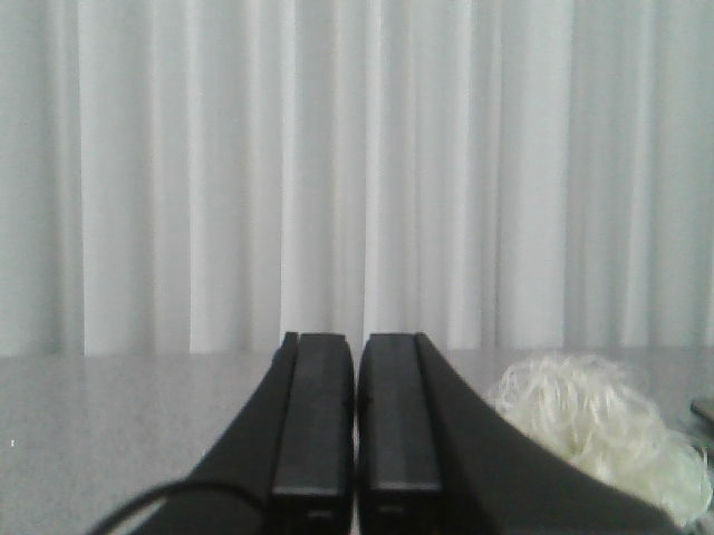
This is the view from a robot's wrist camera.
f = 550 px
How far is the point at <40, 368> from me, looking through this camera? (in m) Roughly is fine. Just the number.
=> 0.75
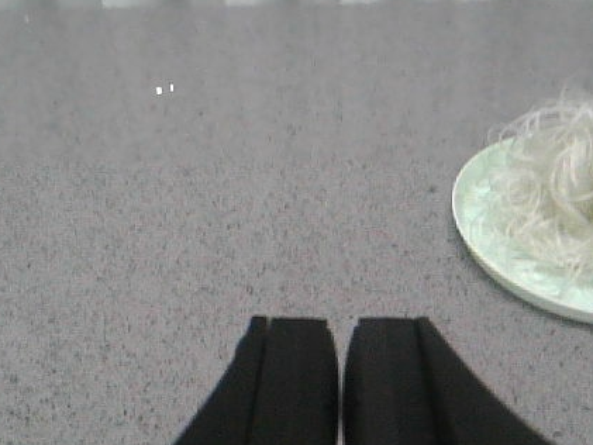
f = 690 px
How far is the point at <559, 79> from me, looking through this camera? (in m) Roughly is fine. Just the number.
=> 0.60
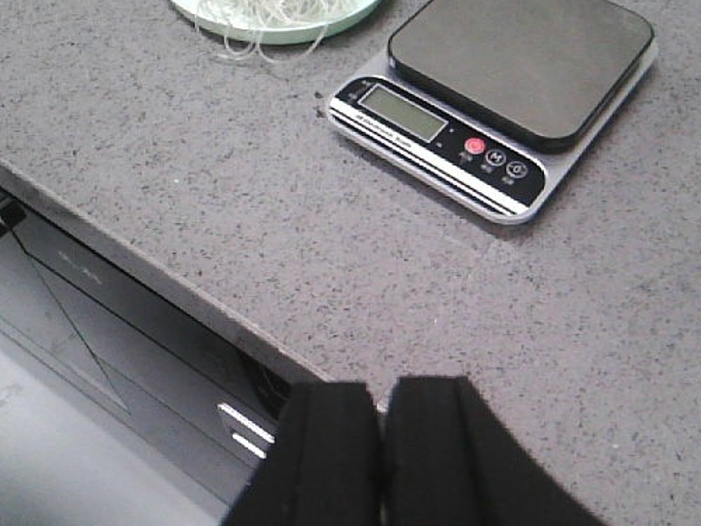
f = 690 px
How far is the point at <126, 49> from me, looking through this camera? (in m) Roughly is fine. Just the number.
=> 0.48
